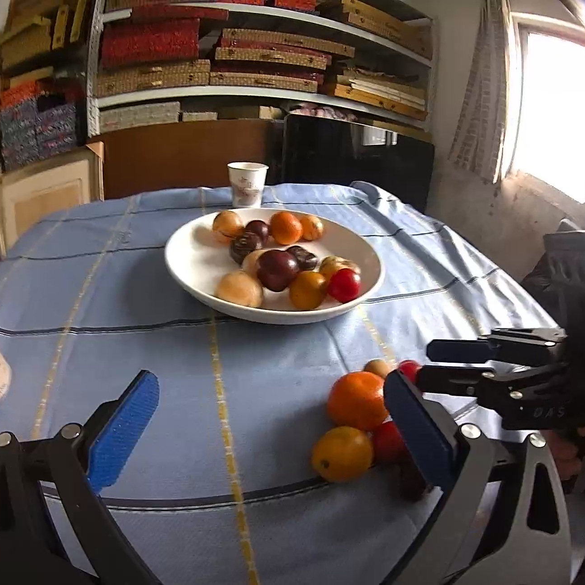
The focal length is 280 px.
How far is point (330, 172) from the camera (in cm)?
124.7
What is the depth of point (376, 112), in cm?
122.1
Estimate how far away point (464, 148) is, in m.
1.11
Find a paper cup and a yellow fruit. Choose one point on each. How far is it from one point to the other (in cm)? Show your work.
Paper cup: at (248, 183), depth ≈ 47.3 cm
Yellow fruit: at (342, 452), depth ≈ 13.6 cm
Offset across the image ≈ 30.5 cm
Depth offset = 47.3 − 13.6 = 33.7 cm
Distance = √(offset across the image² + depth offset²) = √(30.5² + 33.7²) = 45.5 cm
